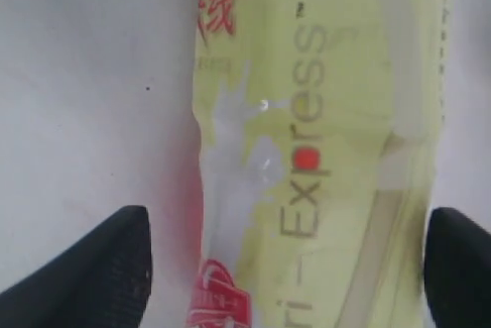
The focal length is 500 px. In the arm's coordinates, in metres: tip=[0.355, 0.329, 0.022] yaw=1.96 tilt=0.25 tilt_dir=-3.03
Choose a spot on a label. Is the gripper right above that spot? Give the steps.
Label: pixel (314, 135)
Going straight down, the gripper lands at: (284, 236)
Offset right in the image ≈ 0.005 m
Offset up in the image ≈ 0.028 m
Image right, in the arm's axes = (cos(yaw), sin(yaw)) = (cos(1.96), sin(1.96)) = (-0.379, 0.925)
Image up, in the arm's axes = (-sin(yaw), cos(yaw)) = (-0.925, -0.379)
Move = offset right · image right + offset up · image up = 0.005 · (-0.379, 0.925) + 0.028 · (-0.925, -0.379) = (-0.028, -0.006) m
Goal = tip + move = (0.355, 0.329) + (-0.028, -0.006) = (0.327, 0.323) m
Distance to move = √((-0.028)² + (-0.006)²) = 0.029 m
Lined up (within 0.02 m)? 0.029 ≥ 0.02, so no
